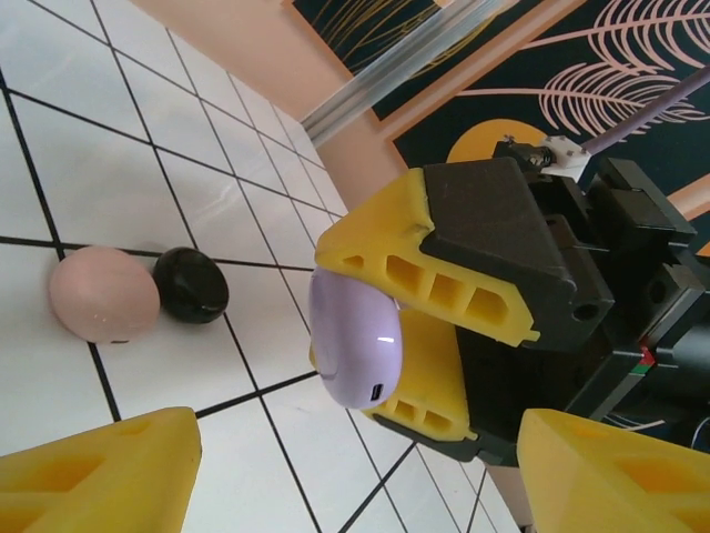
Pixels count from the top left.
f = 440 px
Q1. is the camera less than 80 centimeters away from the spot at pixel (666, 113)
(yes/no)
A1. yes

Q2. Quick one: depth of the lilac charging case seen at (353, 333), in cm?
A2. 12.0 centimeters or so.

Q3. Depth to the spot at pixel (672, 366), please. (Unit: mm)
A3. Approximately 119 millimeters.

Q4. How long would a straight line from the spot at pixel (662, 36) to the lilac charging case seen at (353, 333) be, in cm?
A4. I get 74.1 centimeters.

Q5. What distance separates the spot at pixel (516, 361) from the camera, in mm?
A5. 167 millimeters or so.

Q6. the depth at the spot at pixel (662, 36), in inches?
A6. Maybe 24.1 inches.

